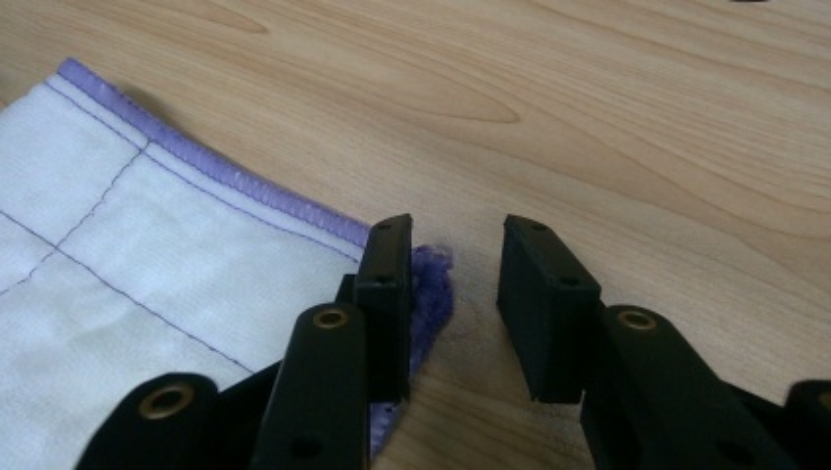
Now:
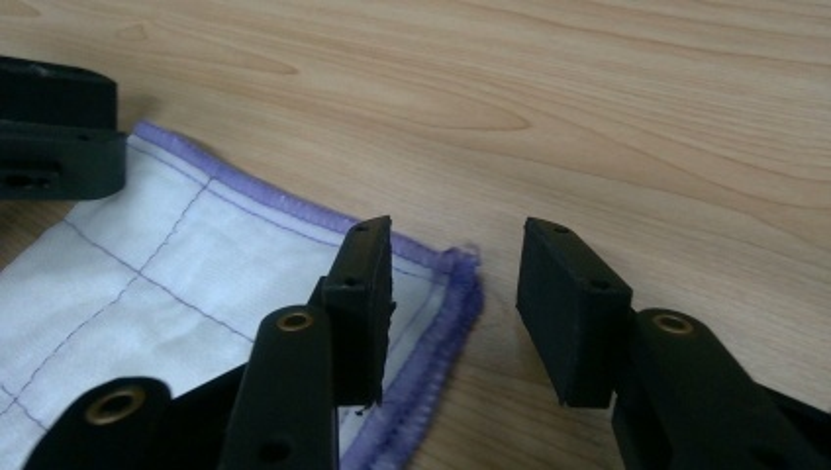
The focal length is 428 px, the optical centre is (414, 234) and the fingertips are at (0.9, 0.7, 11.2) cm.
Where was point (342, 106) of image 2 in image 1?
[315, 76]
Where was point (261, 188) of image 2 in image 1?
[212, 161]
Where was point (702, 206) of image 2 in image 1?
[690, 224]
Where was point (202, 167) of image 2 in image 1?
[139, 126]
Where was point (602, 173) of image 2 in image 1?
[591, 179]
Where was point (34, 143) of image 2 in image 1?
out of view
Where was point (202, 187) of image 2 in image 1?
[139, 150]
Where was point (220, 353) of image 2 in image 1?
[151, 349]
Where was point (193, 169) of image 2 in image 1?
[126, 127]
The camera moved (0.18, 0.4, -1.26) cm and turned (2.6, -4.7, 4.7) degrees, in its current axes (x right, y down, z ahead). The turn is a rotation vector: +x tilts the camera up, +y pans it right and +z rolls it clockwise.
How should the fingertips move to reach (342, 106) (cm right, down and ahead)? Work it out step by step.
Match in image 1: (315, 76)
Lens distortion: small
With the camera's turn undone = (315, 76) rotated by (-2.6, 4.7, -4.7) degrees = (341, 107)
Disparity in x = 341 − 342 = -1 px, too small to triangulate
Estimated depth ≈ 16.3 cm
Right of the camera = (x − centre x) × depth / focal length = (342 − 414) × 16.3 / 428 = -2.7 cm
Down from the camera = (y − centre y) × depth / focal length = (106 − 234) × 16.3 / 428 = -4.9 cm
Offset = (right, down, depth) − fingertips = (-2.7, -4.9, 16.3) − (0.9, 0.7, 11.2) = (-3.6, -5.6, 5.1) cm
Between the fingers? no
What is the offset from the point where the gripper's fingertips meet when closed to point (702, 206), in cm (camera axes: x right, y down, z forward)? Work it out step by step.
Match in image 1: (690, 224)
Lens distortion: small
With the camera's turn undone = (690, 224) rotated by (-2.6, 4.7, -4.7) degrees = (741, 218)
Disparity in x = 741 − 702 = 39 px
Pixels from centre = 741 − 414 = 327 px
Depth = (focal length × move right − pixels from centre × move ahead) / disparity = (428 × 0.18 − 327 × (-1.26)) / 39 = (77.04 − (-412.02)) / 39 = 489.06 / 39 = 12.5 cm
Right of the camera = (x − centre x) × depth / focal length = (702 − 414) × 12.5 / 428 = 8.4 cm
Down from the camera = (y − centre y) × depth / focal length = (206 − 234) × 12.5 / 428 = -0.8 cm
Offset = (right, down, depth) − fingertips = (8.4, -0.8, 12.5) − (0.9, 0.7, 11.2) = (7.5, -1.5, 1.3) cm
Between the fingers? no
